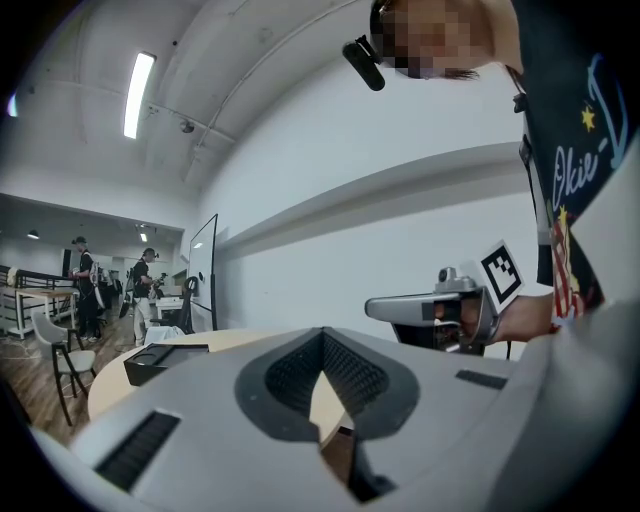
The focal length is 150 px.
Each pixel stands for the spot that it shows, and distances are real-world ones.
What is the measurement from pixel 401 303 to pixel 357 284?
60.7 cm

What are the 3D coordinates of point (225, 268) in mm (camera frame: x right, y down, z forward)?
(-1167, 154, 1667)

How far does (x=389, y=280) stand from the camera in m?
0.65

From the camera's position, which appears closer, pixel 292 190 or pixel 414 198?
pixel 414 198

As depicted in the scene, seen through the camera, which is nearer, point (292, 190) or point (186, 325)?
point (292, 190)

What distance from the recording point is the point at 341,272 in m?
0.80

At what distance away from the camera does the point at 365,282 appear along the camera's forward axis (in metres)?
0.71

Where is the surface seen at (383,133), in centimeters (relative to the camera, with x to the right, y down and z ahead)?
(29.7, -58.1, 56.7)

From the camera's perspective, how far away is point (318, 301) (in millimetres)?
858

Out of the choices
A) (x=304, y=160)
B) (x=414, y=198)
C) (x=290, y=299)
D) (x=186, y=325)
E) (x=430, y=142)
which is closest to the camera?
(x=430, y=142)

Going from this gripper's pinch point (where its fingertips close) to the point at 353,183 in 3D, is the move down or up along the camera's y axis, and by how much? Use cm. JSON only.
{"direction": "up", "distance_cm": 39.1}

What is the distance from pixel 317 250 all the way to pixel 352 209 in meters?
0.31

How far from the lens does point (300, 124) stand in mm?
932

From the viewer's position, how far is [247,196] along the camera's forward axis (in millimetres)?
1212

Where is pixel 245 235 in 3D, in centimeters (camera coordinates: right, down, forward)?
(-67.3, -18.4, 126.1)

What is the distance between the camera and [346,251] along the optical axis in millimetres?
791

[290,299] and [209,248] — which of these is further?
[209,248]

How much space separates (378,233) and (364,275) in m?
0.22

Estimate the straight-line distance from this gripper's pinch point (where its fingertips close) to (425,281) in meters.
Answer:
0.63

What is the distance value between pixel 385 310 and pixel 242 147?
7.508 ft

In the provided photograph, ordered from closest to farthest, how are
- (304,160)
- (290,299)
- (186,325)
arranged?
(304,160)
(290,299)
(186,325)

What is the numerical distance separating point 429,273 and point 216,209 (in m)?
2.27

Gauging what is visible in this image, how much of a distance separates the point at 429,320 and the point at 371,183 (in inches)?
26.61

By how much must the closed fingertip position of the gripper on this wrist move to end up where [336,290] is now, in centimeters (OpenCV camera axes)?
(7.7, 13.4, 68.9)

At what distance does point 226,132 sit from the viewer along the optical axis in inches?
62.78

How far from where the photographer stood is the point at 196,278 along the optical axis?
1474 mm

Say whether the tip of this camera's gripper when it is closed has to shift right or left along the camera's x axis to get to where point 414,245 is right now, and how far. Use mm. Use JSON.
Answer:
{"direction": "right", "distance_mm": 404}
